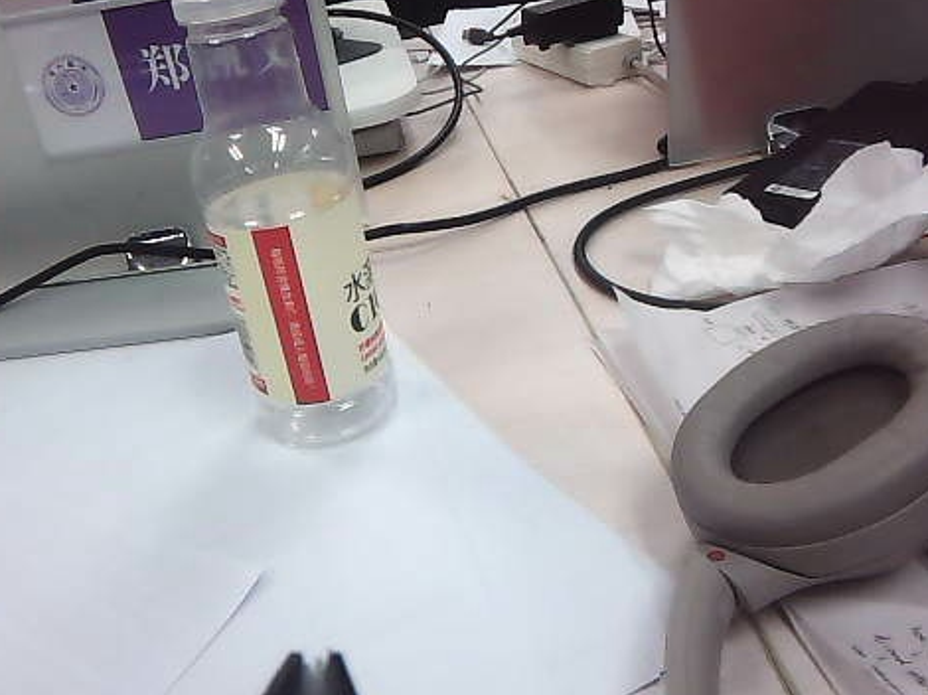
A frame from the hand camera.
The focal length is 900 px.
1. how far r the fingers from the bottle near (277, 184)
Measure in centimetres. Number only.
26
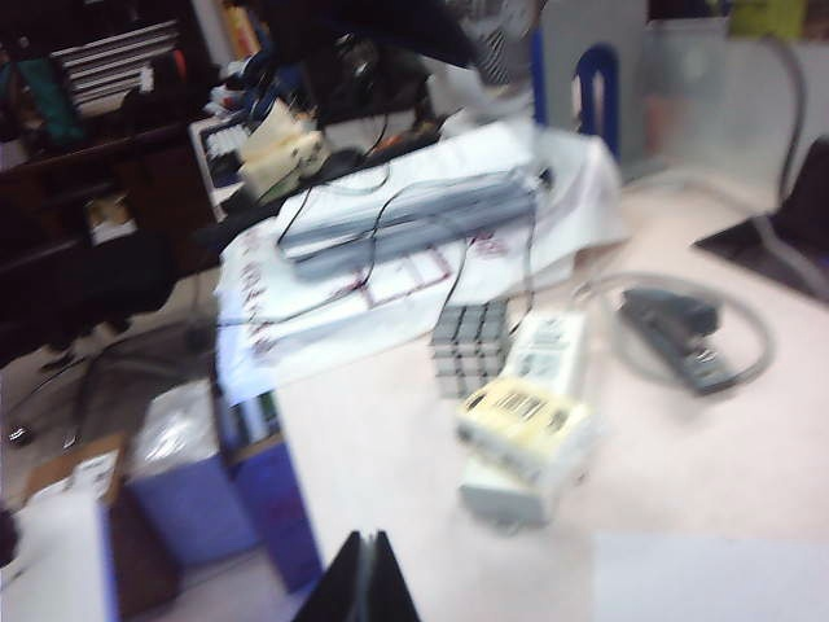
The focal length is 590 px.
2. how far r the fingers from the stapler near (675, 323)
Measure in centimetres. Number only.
41
